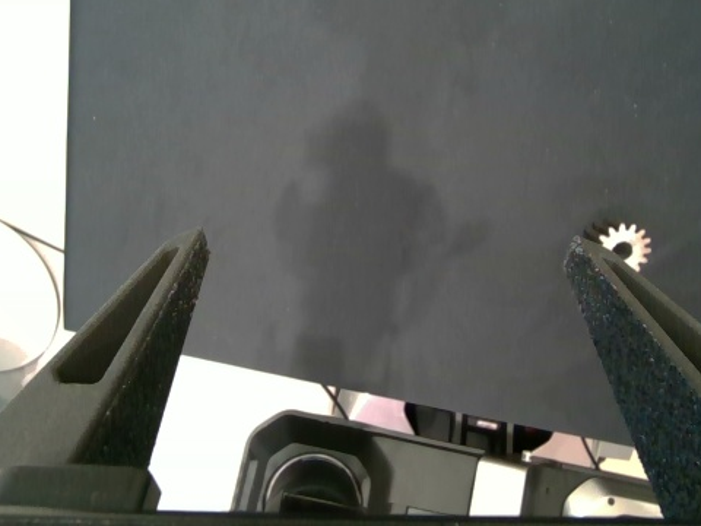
Query: Checking: how far is the small gear at (x=622, y=243) from my camera right now? Tell me briefly.
Result: The depth is 35.1 cm.
Query: Checking: how far is the spot at pixel (x=560, y=392) from my camera right now? Tell me briefly.
Result: The depth is 40.9 cm.
Query: Checking: how far is the spot at pixel (x=558, y=57) from my camera right now? Tell me briefly.
Result: The depth is 33.4 cm.
